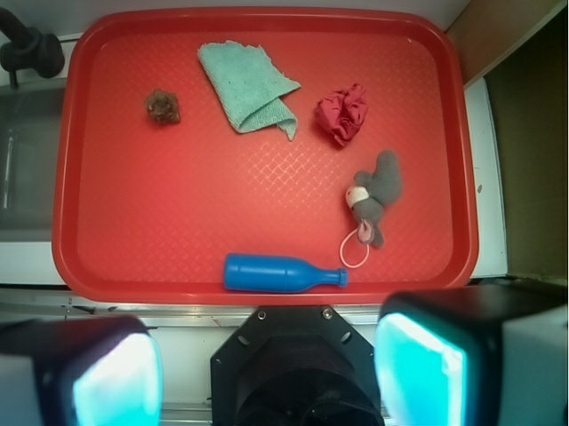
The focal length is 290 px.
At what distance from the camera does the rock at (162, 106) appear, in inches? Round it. Estimated at 10 inches.
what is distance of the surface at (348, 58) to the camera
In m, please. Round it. Its depth is about 0.30 metres.
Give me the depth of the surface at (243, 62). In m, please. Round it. About 0.29 metres.
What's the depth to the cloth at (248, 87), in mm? About 284 millimetres from the camera.
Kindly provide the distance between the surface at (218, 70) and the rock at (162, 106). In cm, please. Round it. The distance is about 7 centimetres.
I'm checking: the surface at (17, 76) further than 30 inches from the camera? No.
